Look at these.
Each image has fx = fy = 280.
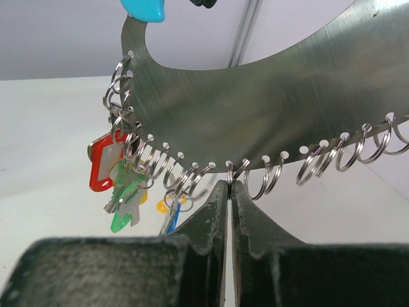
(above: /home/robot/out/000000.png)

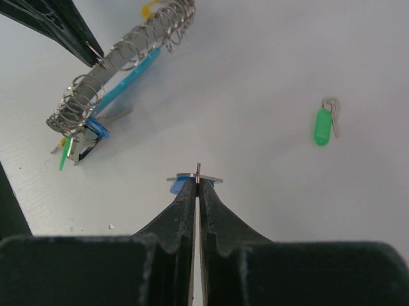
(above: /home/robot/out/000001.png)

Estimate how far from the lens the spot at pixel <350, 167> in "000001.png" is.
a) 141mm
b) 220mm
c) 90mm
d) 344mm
d)

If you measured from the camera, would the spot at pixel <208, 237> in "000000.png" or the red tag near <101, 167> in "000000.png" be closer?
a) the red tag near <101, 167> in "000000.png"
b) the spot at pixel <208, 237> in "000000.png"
b)

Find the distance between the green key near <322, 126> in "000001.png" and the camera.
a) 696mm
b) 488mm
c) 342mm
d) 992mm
c)

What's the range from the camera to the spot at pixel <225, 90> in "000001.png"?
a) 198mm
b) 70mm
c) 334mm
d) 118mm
c)

